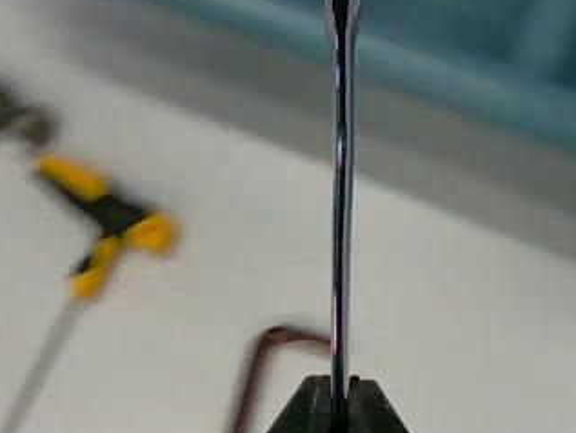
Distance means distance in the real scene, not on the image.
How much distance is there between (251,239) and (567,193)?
143 millimetres

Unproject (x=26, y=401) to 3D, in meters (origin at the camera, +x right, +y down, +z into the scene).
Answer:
(-0.127, 0.090, 0.348)

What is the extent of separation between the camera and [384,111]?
1.089 ft

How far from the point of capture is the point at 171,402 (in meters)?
0.33

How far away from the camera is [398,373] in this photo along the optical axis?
0.31 metres

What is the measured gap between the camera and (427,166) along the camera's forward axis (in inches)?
12.72

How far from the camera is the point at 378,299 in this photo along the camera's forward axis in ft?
1.04

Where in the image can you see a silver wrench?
(342, 133)

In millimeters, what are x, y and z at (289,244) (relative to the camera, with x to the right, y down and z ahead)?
(1, 13, 331)

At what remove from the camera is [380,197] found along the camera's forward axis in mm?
326

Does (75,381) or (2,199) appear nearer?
(75,381)

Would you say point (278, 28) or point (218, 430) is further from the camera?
point (218, 430)

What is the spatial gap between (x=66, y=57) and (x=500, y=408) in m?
0.27

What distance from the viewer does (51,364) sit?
348 mm

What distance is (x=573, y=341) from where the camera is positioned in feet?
0.97

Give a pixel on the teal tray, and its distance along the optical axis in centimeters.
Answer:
(491,88), 23.2 centimeters

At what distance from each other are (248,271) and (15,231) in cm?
12.1

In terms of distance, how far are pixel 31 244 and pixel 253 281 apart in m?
0.11

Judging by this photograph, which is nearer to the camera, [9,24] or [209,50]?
[209,50]
